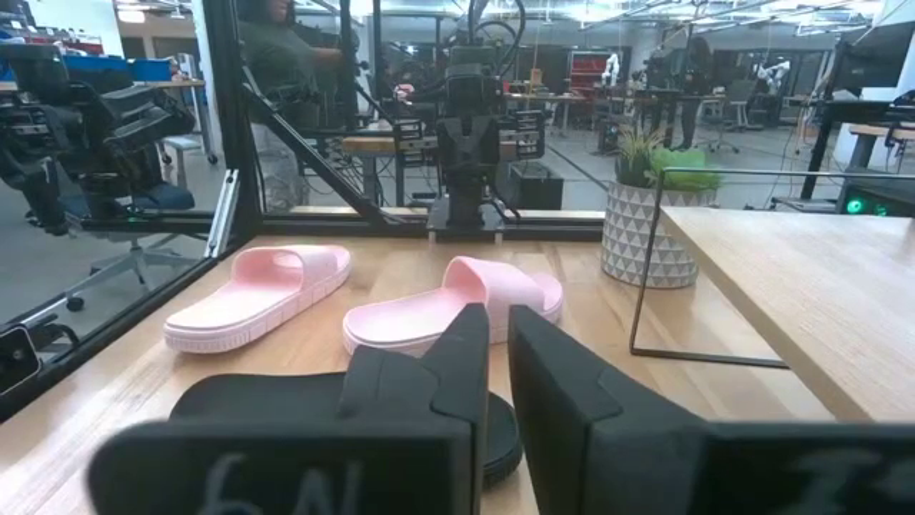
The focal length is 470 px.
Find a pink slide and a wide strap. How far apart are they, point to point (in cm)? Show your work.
Pink slide: pixel (283, 276), depth ≈ 52.3 cm
Wide strap: pixel (506, 285), depth ≈ 45.5 cm
Offset in the image plane ≈ 24.4 cm
Depth offset = 52.3 − 45.5 = 6.8 cm
Total distance = √(offset in the image plane² + depth offset²) = √(24.4² + 6.8²) = 25.3 cm
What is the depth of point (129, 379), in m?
0.396
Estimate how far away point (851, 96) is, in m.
3.104
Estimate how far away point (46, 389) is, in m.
0.384
